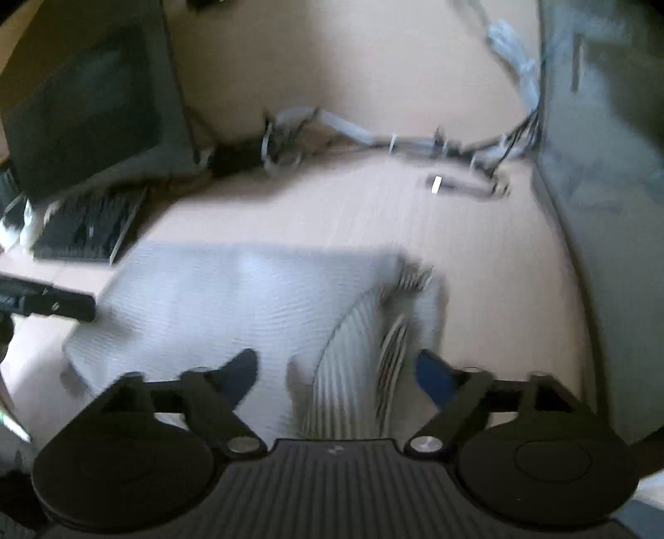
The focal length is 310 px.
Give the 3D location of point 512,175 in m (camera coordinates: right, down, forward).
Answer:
(0.223, -0.142, 0.365)

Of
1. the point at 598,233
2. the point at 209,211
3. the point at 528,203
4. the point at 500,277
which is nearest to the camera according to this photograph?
the point at 598,233

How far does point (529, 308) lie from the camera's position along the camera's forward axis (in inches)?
9.19

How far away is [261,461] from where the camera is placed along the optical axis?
0.171ft

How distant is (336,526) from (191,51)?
1.936 ft

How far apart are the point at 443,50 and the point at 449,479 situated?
0.46 meters

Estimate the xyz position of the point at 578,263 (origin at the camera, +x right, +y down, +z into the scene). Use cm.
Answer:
(19.8, -1.6, 21.7)

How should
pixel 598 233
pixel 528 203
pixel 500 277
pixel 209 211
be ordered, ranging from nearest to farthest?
pixel 598 233 → pixel 500 277 → pixel 528 203 → pixel 209 211

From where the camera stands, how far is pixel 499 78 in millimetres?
331

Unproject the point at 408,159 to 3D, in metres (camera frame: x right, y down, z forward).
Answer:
(0.091, -0.174, 0.426)

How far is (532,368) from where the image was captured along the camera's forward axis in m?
0.20

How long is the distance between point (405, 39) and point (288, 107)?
0.21 meters

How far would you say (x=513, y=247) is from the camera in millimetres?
284

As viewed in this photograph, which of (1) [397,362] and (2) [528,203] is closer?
(1) [397,362]

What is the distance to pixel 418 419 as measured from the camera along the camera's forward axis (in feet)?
0.56

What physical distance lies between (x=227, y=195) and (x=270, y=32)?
261mm

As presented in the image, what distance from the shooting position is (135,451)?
0.05m

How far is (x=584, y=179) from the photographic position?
207 mm

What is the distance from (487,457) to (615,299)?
18.8cm

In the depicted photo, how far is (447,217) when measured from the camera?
12.91 inches

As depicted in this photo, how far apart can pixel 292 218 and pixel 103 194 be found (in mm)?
374

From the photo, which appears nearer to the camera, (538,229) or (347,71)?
(538,229)

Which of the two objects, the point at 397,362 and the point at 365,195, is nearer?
the point at 397,362
